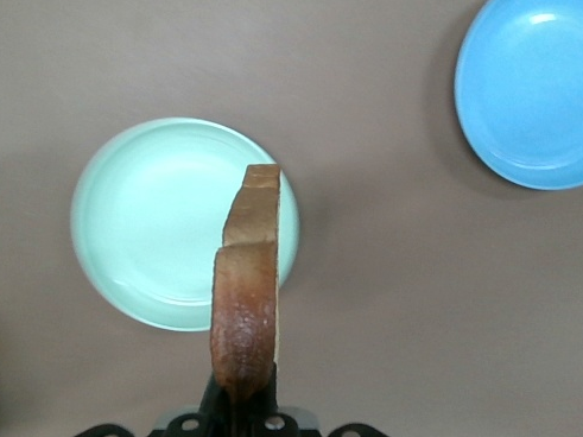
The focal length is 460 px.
Seen from the camera, the spot at pixel [456, 419] lies at a depth of 0.516 meters.
The spot at pixel [352, 405] lies at a distance from the spot at pixel [311, 146] of about 0.281 meters.
The depth of the spot at pixel [30, 412] is 0.466 meters.
The spot at pixel [154, 239] has a depth from the camera of 0.435 meters.
From the viewpoint of this photo, the spot at pixel [311, 146] is 0.434 meters away.
From the look of it, the spot at pixel [490, 16] is 0.407 meters from the camera.
The scene depth at the spot at pixel [134, 80] is 0.405 meters.
